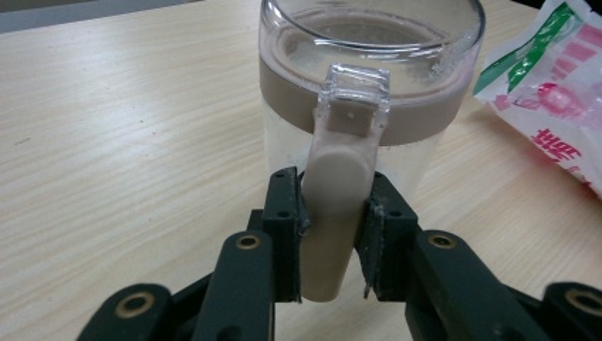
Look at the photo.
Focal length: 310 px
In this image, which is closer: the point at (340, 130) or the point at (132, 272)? The point at (340, 130)
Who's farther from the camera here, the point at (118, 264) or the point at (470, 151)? The point at (470, 151)
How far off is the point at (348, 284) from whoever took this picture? 14.3 centimetres
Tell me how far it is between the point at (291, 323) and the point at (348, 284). 3.1 centimetres
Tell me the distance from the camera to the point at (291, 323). 13.1 centimetres
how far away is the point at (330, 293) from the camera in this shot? 9.8 centimetres
